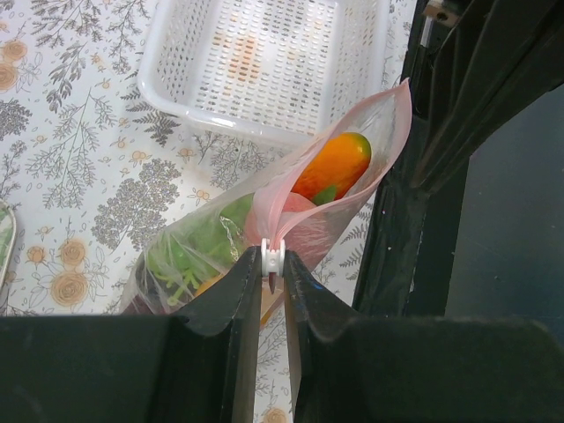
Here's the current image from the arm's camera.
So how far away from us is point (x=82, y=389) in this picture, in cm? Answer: Roughly 2.9 cm
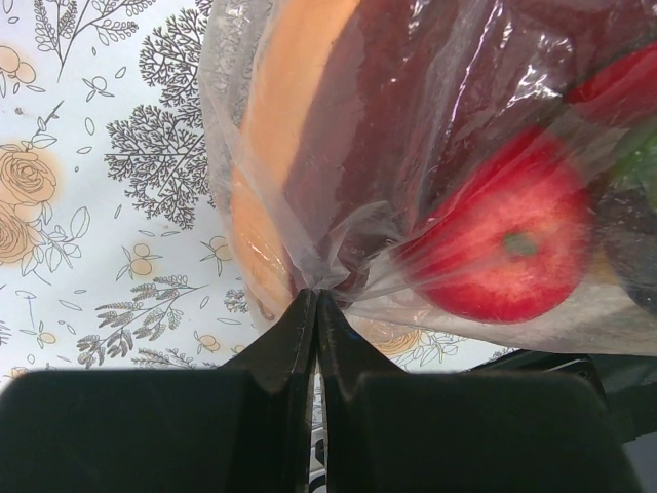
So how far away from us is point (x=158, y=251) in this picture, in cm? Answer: Roughly 21.0 cm
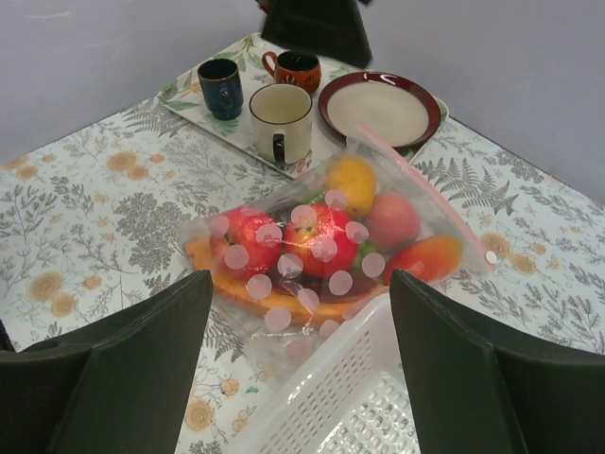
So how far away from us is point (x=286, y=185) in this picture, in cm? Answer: Roughly 52.7 cm
